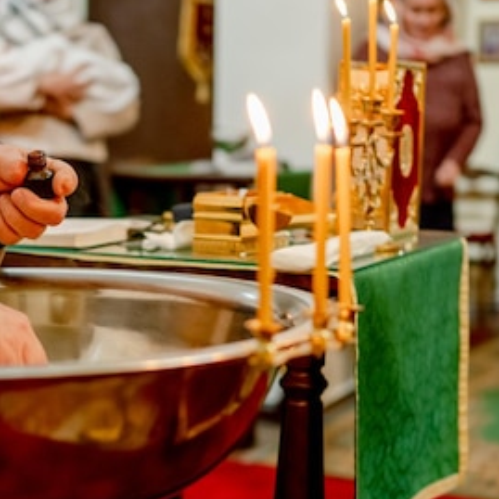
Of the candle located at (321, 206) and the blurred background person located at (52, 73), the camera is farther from the blurred background person.
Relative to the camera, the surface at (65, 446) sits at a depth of five feet.
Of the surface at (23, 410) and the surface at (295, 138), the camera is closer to the surface at (23, 410).
